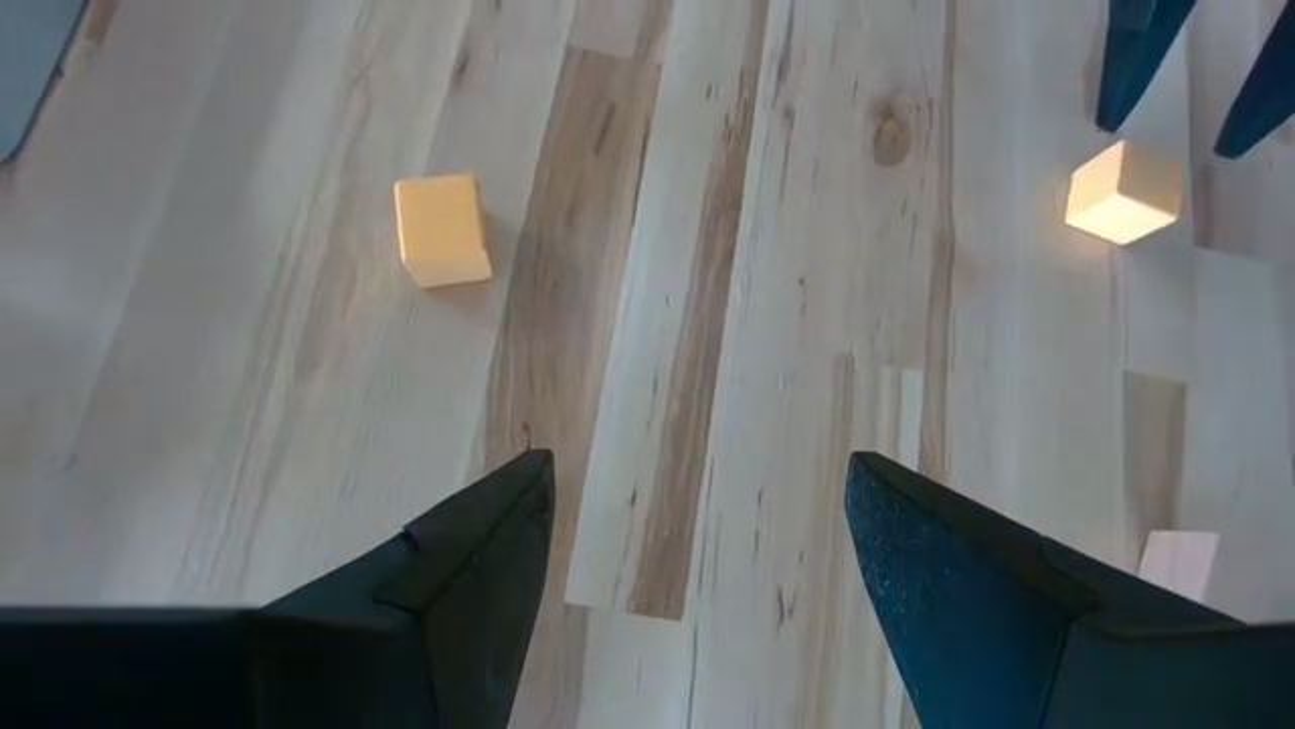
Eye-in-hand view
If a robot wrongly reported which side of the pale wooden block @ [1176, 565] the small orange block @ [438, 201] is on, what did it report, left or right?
right

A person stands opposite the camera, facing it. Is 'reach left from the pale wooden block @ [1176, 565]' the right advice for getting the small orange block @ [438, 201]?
no

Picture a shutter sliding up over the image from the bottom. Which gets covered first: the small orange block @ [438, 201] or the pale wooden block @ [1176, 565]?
the pale wooden block

